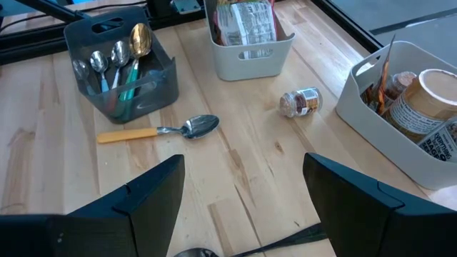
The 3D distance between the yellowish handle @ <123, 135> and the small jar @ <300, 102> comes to 27.7 cm.
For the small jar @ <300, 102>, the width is 4.0 cm.
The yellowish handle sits 35.7 cm from the camera.
